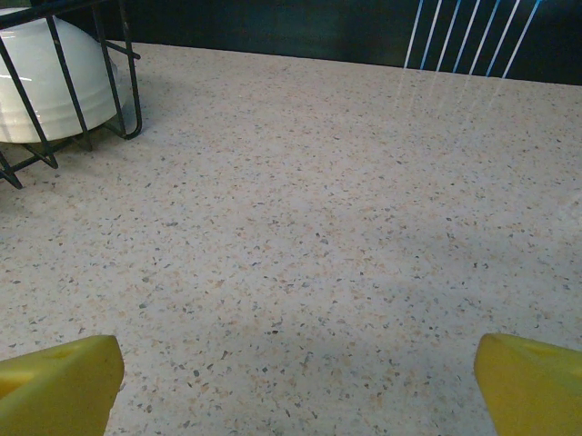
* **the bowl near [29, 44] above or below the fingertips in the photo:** above
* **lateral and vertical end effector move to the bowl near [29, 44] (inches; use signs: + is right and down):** (-7, -3)
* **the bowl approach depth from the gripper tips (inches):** 7
